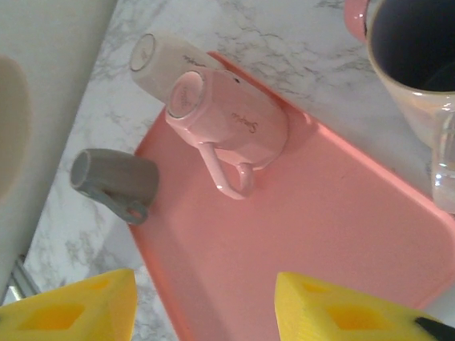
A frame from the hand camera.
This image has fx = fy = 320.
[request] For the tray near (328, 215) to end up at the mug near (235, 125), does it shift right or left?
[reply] Left.
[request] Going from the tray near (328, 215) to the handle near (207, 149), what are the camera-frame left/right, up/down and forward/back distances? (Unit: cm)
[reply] 10.7 cm to the left, 5.9 cm up, 1.2 cm forward.
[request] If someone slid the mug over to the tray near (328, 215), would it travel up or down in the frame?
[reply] Down.
